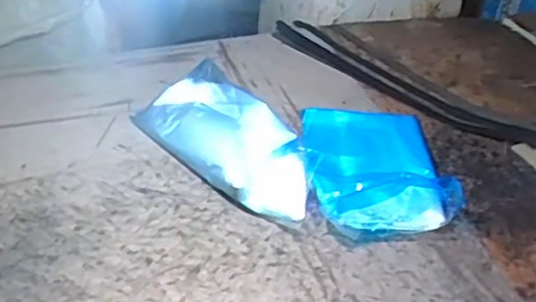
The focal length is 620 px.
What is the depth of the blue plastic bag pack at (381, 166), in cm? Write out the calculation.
Opposite edges: (276, 151), (464, 204)
Actual span ~ 34.5 cm
Apparent span = sqrt((464 - 276)**2 + (204 - 151)**2) = 195 px
Distance = focal length * actual span / apparent span = 620 * 34.5 / 195 = 109.7 cm
